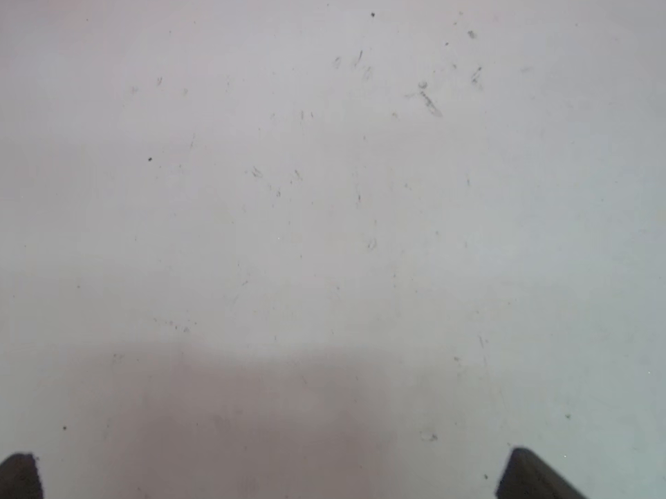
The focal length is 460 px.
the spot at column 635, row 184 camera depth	202 millimeters
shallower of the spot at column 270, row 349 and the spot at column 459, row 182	the spot at column 270, row 349
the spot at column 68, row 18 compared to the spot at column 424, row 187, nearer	the spot at column 424, row 187
